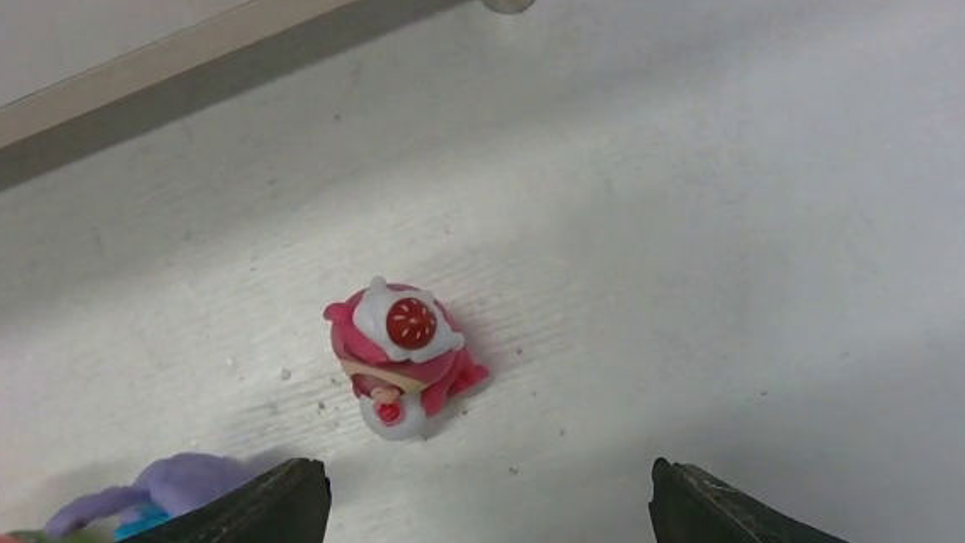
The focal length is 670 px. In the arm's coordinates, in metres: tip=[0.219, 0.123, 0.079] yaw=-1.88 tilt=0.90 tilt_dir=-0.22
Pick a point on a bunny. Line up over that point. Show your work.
Bunny: pixel (172, 482)
Going straight down, the gripper lands at: (509, 425)
Error right in the image: about -0.080 m
Error up in the image: about -0.011 m
Image right, in the arm's axes = (cos(yaw), sin(yaw)) = (cos(-1.88), sin(-1.88)) = (-0.304, -0.953)
Image up, in the arm's axes = (-sin(yaw), cos(yaw)) = (0.953, -0.304)
Move = error right * image right + error up * image up = -0.080 * (-0.304, -0.953) + (-0.011) * (0.953, -0.304) = (0.014, 0.080) m
Target = tip + move = (0.219, 0.123) + (0.014, 0.080) = (0.233, 0.203) m
Length of the move = sqrt(0.014^2 + 0.080^2) = 0.081 m
Already lined up (within 0.02 m)? 0.081 >= 0.02, so no
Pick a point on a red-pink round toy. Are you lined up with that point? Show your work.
Red-pink round toy: pixel (397, 353)
Going straight down, the gripper lands at: (509, 425)
Error right in the image: about -0.024 m
Error up in the image: about 0.023 m
Image right, in the arm's axes = (cos(yaw), sin(yaw)) = (cos(-1.88), sin(-1.88)) = (-0.304, -0.953)
Image up, in the arm's axes = (-sin(yaw), cos(yaw)) = (0.953, -0.304)
Move = error right * image right + error up * image up = -0.024 * (-0.304, -0.953) + 0.023 * (0.953, -0.304) = (0.029, 0.016) m
Target = tip + move = (0.219, 0.123) + (0.029, 0.016) = (0.248, 0.139) m
Length of the move = sqrt(0.029^2 + 0.016^2) = 0.033 m
Lined up (within 0.02 m)? 0.033 >= 0.02, so no
